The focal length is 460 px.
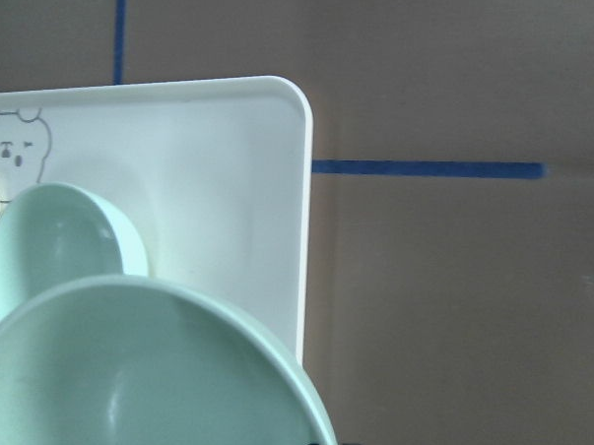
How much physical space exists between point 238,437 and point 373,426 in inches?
5.76

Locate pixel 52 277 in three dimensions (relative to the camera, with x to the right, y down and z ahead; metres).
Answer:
(-0.195, 0.044, 0.364)

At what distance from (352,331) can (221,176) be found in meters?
0.150

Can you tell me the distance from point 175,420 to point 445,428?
18.2cm

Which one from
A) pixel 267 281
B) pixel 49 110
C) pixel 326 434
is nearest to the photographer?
pixel 326 434

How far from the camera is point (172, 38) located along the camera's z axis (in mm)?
368

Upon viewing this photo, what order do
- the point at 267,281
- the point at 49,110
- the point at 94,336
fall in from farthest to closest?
the point at 49,110, the point at 267,281, the point at 94,336

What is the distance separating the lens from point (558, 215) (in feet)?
0.888

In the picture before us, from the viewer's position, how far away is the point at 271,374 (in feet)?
0.608

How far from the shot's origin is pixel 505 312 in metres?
0.279

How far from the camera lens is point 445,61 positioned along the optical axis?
0.295 m

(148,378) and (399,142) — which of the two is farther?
(399,142)

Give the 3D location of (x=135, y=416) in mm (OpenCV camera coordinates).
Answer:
(-68, 82, 192)

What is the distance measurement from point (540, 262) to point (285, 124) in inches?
7.50

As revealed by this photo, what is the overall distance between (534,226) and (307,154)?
0.501 feet

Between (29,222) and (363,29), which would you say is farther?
(29,222)

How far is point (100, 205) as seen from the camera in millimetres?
319

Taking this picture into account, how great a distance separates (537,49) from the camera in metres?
0.277

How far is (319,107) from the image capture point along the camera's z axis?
0.324m

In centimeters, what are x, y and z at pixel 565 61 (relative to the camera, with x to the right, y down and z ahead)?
(16.0, -9.6, 27.2)

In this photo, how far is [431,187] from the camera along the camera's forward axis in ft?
0.971

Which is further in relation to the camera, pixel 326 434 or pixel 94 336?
pixel 94 336

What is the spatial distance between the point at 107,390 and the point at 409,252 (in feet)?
0.638
